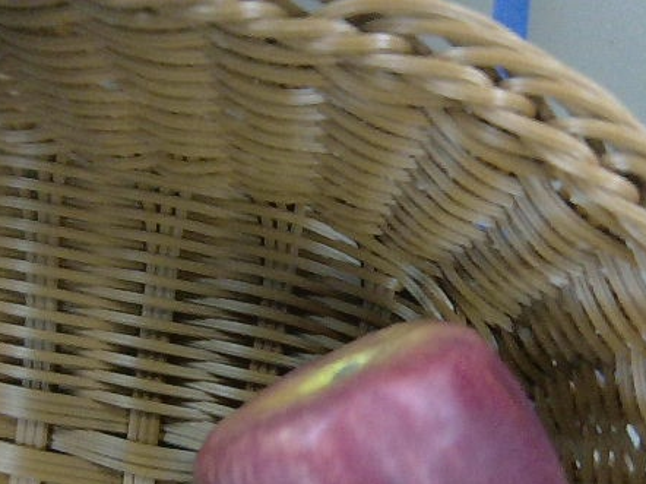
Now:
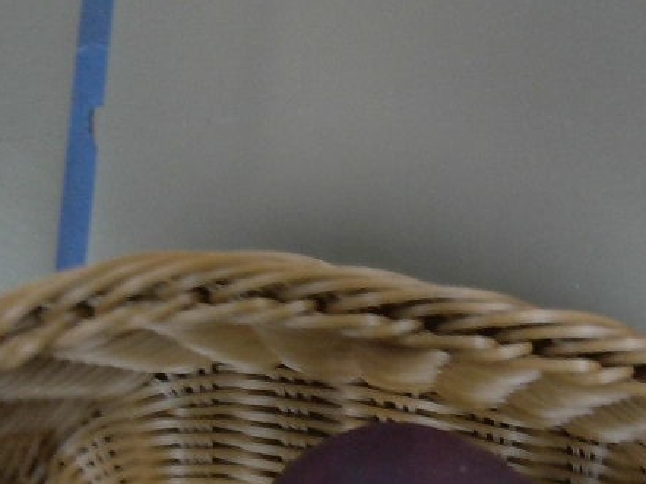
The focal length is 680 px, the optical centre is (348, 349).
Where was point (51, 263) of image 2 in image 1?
out of view
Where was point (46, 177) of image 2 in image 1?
out of view
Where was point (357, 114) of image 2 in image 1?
out of view
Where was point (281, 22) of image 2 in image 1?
out of view
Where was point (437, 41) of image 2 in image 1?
out of view
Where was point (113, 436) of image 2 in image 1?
out of view
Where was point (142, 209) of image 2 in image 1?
out of view
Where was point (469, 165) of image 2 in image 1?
out of view
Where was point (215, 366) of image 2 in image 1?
out of view
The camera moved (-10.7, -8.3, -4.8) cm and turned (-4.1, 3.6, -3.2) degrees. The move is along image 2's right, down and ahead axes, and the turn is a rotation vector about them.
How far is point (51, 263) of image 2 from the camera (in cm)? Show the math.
In image 1: out of view, so can't triangulate
Depth: about 22.4 cm
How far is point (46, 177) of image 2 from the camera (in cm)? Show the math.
In image 1: out of view, so can't triangulate
Depth: about 22.0 cm
